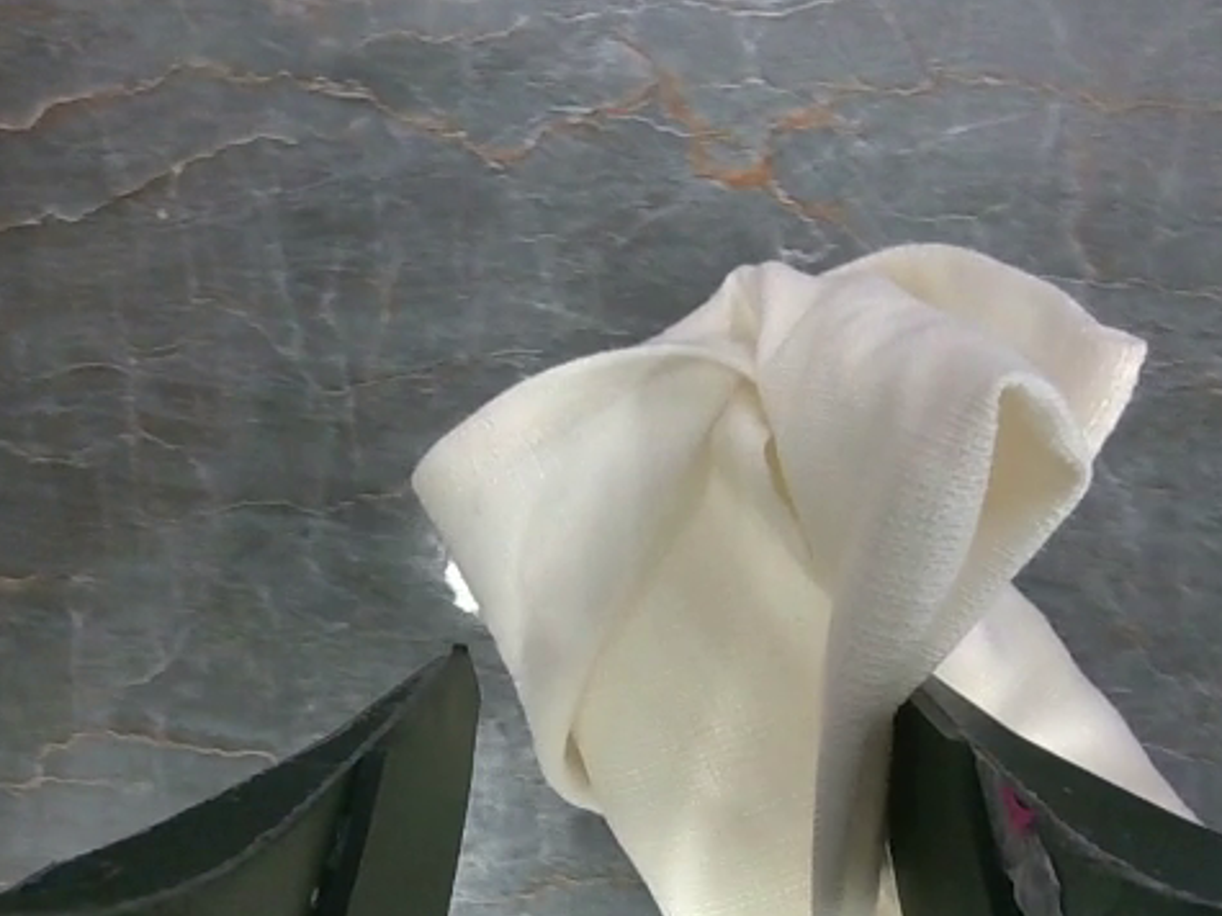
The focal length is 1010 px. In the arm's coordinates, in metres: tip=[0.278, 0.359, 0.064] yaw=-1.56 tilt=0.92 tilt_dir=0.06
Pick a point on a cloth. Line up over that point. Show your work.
Cloth: pixel (731, 528)
Going straight down, the gripper lands at: (677, 677)
Gap right in the picture ≈ 0.008 m
Gap up in the picture ≈ 0.024 m
Picture right, in the arm's axes = (cos(yaw), sin(yaw)) = (cos(-1.56), sin(-1.56)) = (0.011, -1.000)
Picture up, in the arm's axes = (-sin(yaw), cos(yaw)) = (1.000, 0.011)
Move = gap right × picture right + gap up × picture up = 0.008 × (0.011, -1.000) + 0.024 × (1.000, 0.011) = (0.024, -0.008) m
New position = tip + move = (0.278, 0.359) + (0.024, -0.008) = (0.302, 0.351) m
Length of the move = √(0.024² + (-0.008)²) = 0.025 m
Lined up already (within 0.02 m)? 0.025 ≥ 0.02, so no
